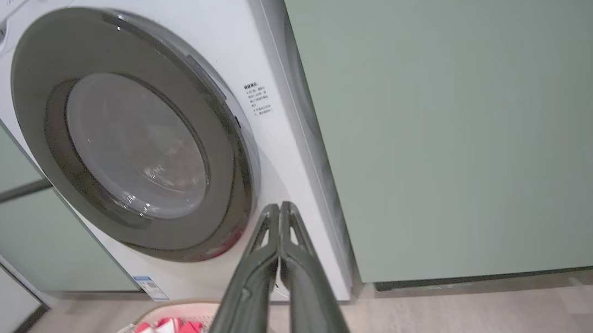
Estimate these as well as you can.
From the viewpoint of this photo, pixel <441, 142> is 397 millimeters away.
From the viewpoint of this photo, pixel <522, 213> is 437 millimeters away.
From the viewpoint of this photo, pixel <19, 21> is 384 millimeters away.
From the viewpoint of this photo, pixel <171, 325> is 566 millimeters away.
